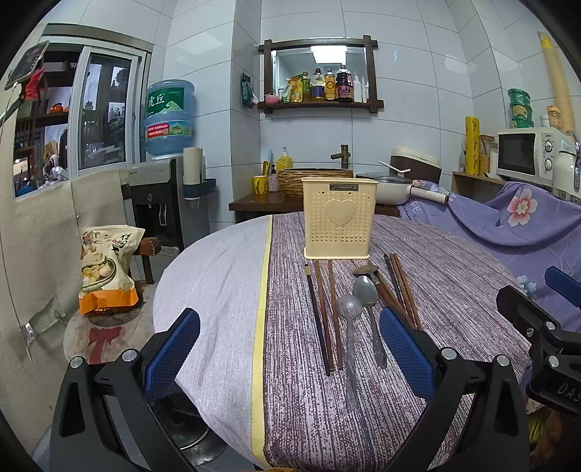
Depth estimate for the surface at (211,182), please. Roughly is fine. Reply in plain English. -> Measured from the camera, the surface at (211,182) is 989 millimeters away.
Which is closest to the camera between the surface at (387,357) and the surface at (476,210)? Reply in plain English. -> Of the surface at (476,210) and the surface at (387,357), the one nearer the lens is the surface at (387,357).
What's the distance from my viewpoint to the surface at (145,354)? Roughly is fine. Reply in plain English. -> The surface at (145,354) lies at roughly 65 millimeters from the camera.
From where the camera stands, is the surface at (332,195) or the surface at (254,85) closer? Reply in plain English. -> Comparing how far the surface at (332,195) and the surface at (254,85) are from the camera, the nearer is the surface at (332,195).
